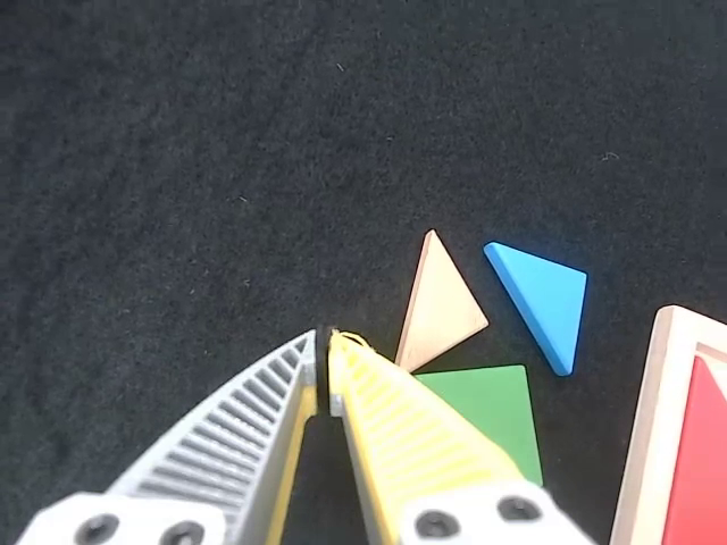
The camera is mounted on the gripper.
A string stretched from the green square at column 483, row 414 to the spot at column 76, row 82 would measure 16cm.
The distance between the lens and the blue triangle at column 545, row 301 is 16cm.
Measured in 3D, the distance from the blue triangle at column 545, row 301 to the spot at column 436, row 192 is 5cm.
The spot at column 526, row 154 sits 18cm from the camera.
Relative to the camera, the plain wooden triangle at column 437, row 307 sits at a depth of 16cm.
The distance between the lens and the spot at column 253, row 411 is 10cm.
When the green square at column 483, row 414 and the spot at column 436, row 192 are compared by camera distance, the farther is the spot at column 436, row 192.
